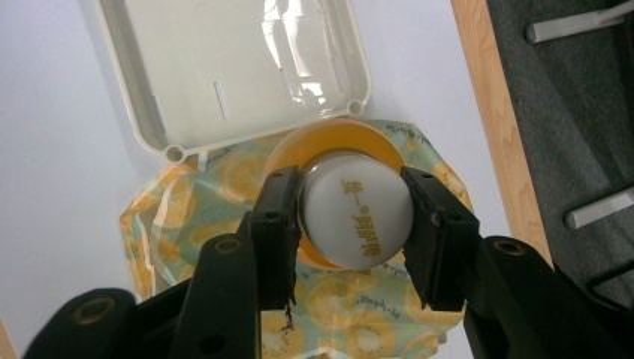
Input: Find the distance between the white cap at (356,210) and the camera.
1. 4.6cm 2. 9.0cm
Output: 2.
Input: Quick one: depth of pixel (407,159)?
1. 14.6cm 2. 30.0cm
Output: 2.
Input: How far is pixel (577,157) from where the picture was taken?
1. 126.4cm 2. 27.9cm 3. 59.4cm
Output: 1.
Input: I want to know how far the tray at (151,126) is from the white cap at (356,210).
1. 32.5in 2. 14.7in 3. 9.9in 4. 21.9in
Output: 3.
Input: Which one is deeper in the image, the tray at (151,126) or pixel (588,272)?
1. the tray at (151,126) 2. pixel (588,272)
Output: 2.
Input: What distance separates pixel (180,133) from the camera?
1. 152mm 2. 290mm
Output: 2.
